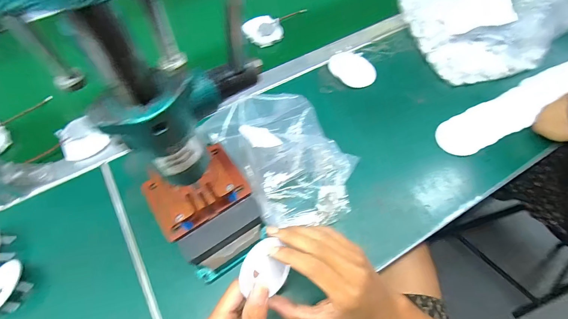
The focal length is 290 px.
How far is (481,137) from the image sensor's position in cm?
47.6

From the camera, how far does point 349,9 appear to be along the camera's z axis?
0.791m

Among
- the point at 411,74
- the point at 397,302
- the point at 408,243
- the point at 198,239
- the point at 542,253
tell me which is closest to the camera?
the point at 397,302

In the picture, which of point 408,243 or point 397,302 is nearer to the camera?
point 397,302

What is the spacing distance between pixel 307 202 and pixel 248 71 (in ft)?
0.782

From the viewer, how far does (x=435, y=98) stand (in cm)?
53.0

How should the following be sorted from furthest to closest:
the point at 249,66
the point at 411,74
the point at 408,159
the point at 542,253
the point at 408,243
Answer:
the point at 542,253 > the point at 411,74 > the point at 408,159 > the point at 408,243 > the point at 249,66

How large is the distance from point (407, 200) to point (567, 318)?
3.464 feet

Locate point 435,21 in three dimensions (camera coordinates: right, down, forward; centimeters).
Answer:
(29.4, -26.8, 56.9)

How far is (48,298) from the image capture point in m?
0.385

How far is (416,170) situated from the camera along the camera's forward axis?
1.524 ft

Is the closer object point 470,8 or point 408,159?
point 408,159

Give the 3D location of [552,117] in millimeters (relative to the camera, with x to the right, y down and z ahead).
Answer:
(419, -66, 458)

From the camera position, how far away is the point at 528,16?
52.1 cm

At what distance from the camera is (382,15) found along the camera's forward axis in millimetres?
772

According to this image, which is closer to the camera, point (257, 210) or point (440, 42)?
point (257, 210)

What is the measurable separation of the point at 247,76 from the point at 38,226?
39.2 cm

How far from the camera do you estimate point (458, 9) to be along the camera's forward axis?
56.1 centimetres

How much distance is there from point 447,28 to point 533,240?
1016 millimetres

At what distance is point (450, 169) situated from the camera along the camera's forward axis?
46.0 centimetres

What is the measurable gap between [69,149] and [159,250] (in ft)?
0.699

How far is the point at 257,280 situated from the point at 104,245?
0.305m

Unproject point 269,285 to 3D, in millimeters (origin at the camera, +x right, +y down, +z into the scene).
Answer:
(-14, 125, 293)
